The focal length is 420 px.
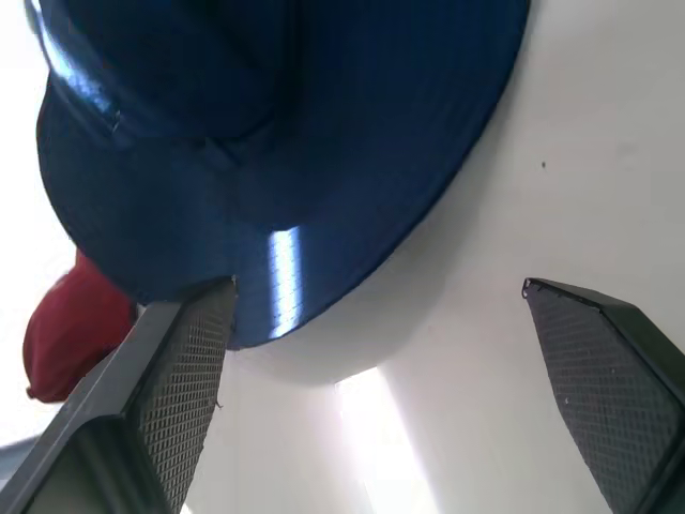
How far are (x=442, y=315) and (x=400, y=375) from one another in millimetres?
33

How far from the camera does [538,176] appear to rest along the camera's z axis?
124mm

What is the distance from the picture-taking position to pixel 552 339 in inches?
3.62

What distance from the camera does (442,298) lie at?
0.148 m

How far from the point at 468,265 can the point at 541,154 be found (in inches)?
1.59

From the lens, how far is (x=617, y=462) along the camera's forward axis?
71 mm

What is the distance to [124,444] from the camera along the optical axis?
0.184 ft

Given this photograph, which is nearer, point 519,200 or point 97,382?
point 97,382

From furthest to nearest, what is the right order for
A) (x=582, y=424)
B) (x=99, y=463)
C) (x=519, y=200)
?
1. (x=519, y=200)
2. (x=582, y=424)
3. (x=99, y=463)

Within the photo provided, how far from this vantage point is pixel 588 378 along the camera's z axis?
0.079 m

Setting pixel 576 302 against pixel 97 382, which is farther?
pixel 576 302

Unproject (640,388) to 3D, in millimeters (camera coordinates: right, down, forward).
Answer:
(46, 20, 65)

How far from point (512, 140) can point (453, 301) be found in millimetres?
55

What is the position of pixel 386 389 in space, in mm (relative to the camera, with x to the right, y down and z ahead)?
(18, 53, 171)

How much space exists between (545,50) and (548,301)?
76 millimetres

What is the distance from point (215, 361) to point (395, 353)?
0.303 feet

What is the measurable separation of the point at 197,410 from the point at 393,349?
3.98 inches

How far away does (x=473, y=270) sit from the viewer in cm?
13.9

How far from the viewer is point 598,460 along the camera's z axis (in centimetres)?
7.6

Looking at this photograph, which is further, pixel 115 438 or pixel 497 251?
pixel 497 251

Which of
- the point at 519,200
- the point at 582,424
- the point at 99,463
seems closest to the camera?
the point at 99,463

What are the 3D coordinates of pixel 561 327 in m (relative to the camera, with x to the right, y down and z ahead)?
(0.046, 0.014, 0.088)

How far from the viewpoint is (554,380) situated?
92 millimetres
